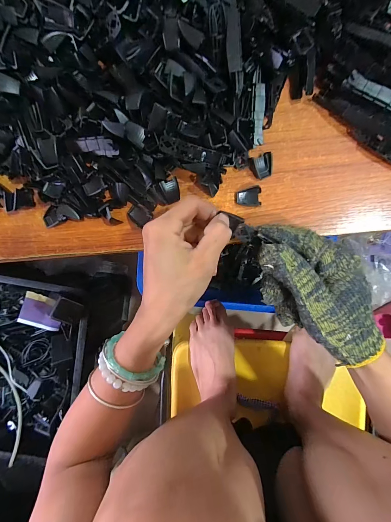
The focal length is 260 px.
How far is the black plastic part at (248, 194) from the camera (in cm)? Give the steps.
Endpoints: (235, 193), (261, 193)
Actual size ~ 2.5 cm
Size in pixels = 261 - 235 = 26 px
Distance from the camera = focal length * actual size / size in pixels = 260 * 2.5 / 26 = 25.0 cm
